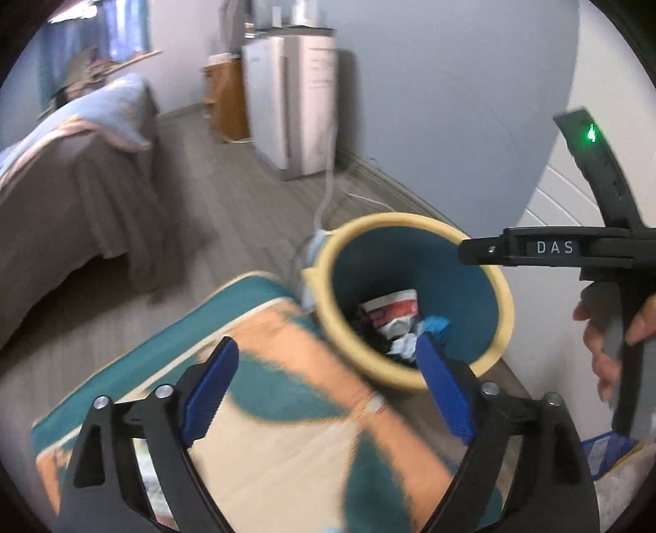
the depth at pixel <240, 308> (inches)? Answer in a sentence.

Pixel <240, 308> lies at roughly 10.8 in from the camera.

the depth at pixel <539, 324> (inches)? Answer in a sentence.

Pixel <539, 324> lies at roughly 14.1 in from the camera.

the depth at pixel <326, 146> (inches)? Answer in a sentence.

Pixel <326, 146> lies at roughly 35.8 in from the camera.

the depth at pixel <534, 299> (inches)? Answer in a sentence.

Pixel <534, 299> lies at roughly 14.1 in from the camera.

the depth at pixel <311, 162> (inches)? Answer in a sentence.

Pixel <311, 162> lies at roughly 36.6 in from the camera.

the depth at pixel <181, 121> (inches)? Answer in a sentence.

Pixel <181, 121> lies at roughly 72.0 in from the camera.

